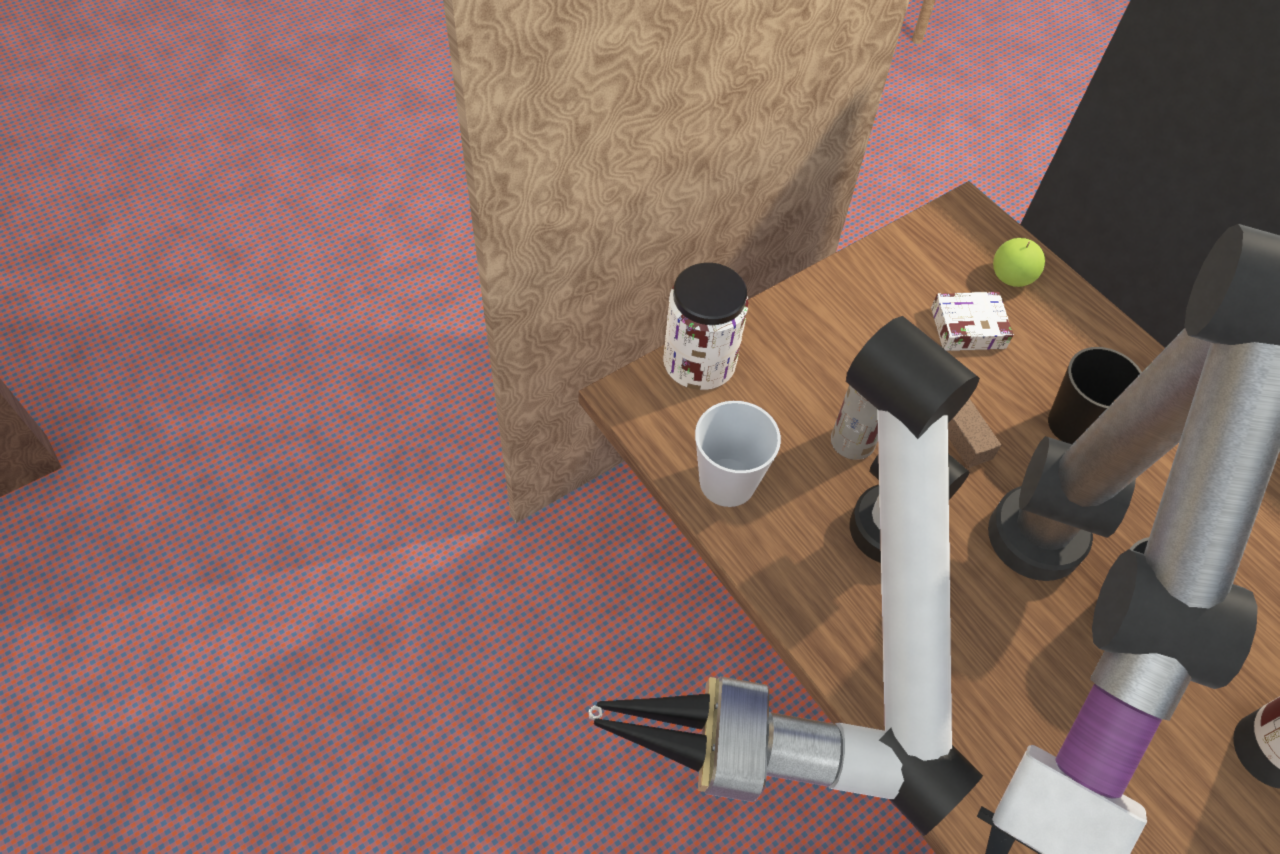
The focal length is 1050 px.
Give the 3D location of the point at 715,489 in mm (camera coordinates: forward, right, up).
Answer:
(1149, 83, -68)

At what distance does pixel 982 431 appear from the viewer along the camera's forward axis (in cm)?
121.3

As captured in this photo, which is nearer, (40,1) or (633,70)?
(633,70)

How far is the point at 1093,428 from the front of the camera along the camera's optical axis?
3.151 ft

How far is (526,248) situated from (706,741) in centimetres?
72.8

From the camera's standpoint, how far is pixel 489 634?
177.2cm

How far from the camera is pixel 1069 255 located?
1.70m

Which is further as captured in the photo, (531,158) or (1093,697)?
(531,158)

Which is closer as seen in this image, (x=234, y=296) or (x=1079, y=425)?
(x=1079, y=425)

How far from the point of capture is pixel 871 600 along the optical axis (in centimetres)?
112.8

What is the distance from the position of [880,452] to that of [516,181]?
0.62 metres

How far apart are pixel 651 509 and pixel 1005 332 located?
0.80 metres

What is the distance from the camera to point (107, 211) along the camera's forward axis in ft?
7.39

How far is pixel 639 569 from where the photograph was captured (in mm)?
1848

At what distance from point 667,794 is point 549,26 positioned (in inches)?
45.00

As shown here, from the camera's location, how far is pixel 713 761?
799mm

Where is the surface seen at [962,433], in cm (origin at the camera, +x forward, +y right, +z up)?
(121.2, 37.3, -0.8)

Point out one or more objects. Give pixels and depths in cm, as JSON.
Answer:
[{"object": "jar", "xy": [705, 325], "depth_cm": 116.5}, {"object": "cup", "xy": [1096, 382], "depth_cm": 124.0}]
